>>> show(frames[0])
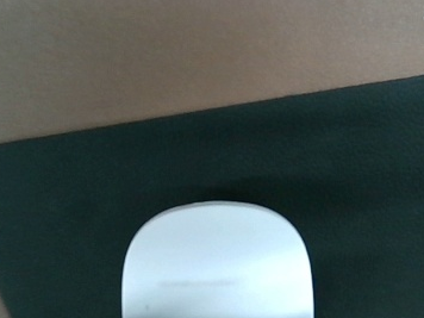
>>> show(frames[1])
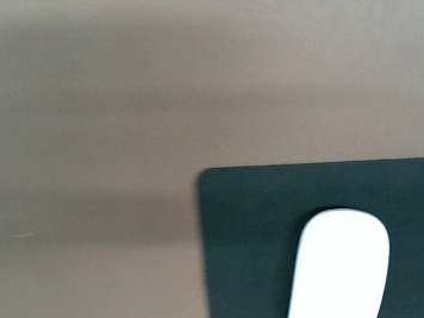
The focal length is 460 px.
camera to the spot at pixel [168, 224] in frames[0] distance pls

0.141 m

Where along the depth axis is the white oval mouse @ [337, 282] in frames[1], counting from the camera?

0.283 m

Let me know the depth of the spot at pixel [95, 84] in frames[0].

0.149 m

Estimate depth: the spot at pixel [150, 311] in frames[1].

0.317 m

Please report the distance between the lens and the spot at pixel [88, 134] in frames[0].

0.155 m

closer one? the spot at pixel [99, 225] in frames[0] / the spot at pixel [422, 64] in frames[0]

the spot at pixel [422, 64] in frames[0]

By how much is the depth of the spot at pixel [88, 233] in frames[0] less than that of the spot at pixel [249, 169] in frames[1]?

0.113 m

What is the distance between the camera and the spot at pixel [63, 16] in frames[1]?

0.260 m

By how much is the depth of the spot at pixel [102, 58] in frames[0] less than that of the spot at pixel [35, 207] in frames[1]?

0.151 m

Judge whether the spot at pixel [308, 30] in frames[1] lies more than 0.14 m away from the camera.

yes

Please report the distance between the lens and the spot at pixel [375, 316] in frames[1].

0.290 m

